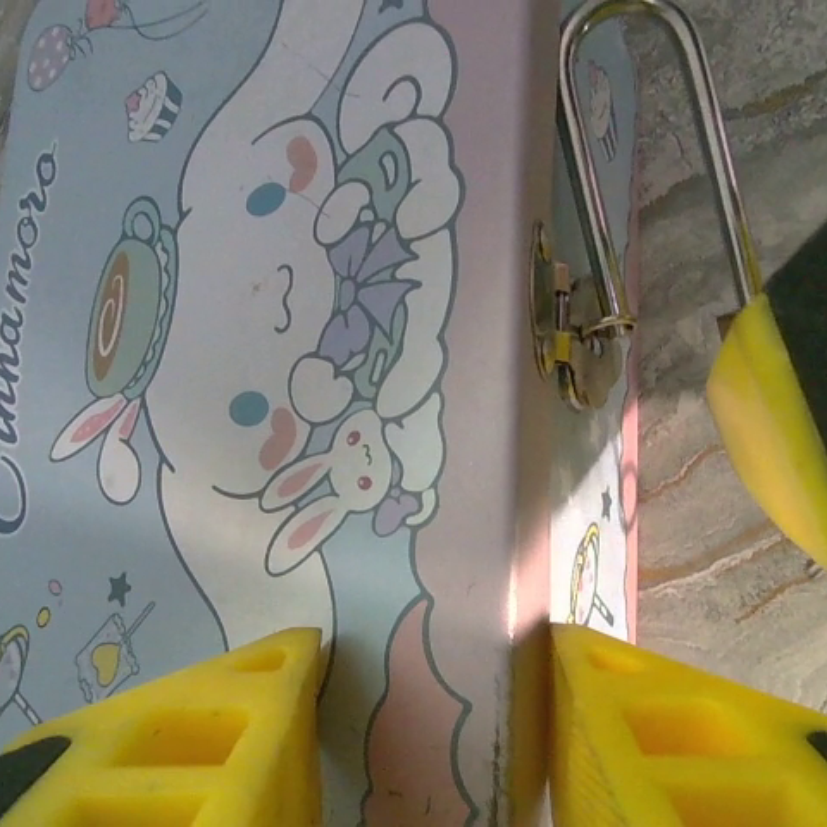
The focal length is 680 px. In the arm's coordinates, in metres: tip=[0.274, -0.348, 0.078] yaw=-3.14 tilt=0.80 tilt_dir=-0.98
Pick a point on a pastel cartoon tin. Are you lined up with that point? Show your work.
Pastel cartoon tin: at (262, 347)
Going straight down, the gripper lands at: (434, 668)
Offset right in the image ≈ -0.027 m
Offset up in the image ≈ 0.048 m
Image right, in the arm's axes = (cos(yaw), sin(yaw)) = (cos(-3.14), sin(-3.14)) = (-1.000, -0.002)
Image up, in the arm's axes = (-sin(yaw), cos(yaw)) = (0.002, -1.000)
Move = offset right × image right + offset up × image up = -0.027 × (-1.000, -0.002) + 0.048 × (0.002, -1.000) = (0.027, -0.048) m
Goal = tip + move = (0.274, -0.348) + (0.027, -0.048) = (0.301, -0.396) m
Distance to move = √(0.027² + (-0.048)²) = 0.055 m
Lined up (within 0.02 m)? 0.055 ≥ 0.02, so no
